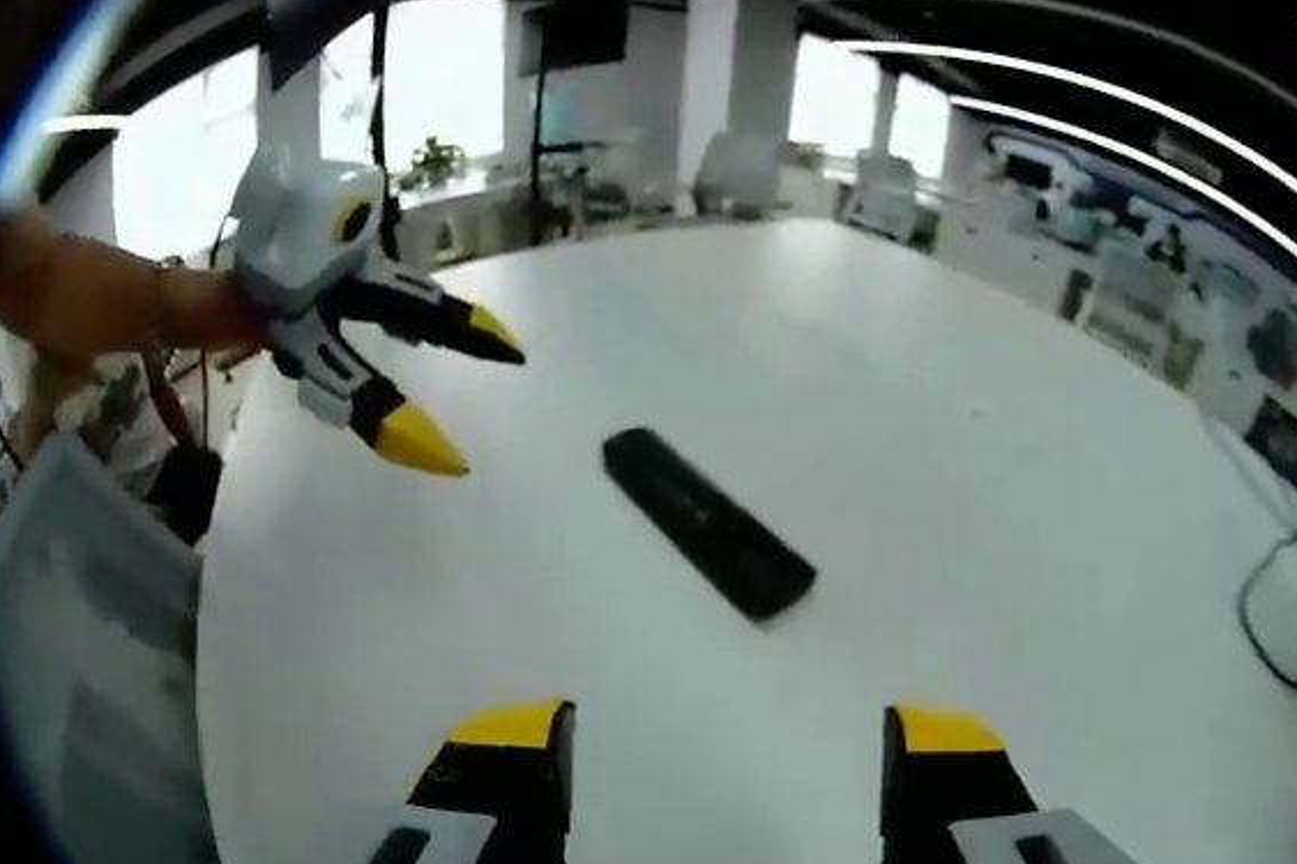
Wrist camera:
Input: If I'm facing the camera, should I look to my left or right of the long black remote control to find the potted green plant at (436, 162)?
Output: Right
Input: If each object's y is its pixel distance from the top edge of the image, which is nearer zero, the potted green plant or the long black remote control?
Output: The potted green plant
Input: Scanning the picture left to right like English text, which would you reach first, the potted green plant or the long black remote control?
Output: The potted green plant
Input: Sorting objects by depth in ascending order, with depth measured from the camera, which comes last, the long black remote control or the potted green plant?
Output: The potted green plant
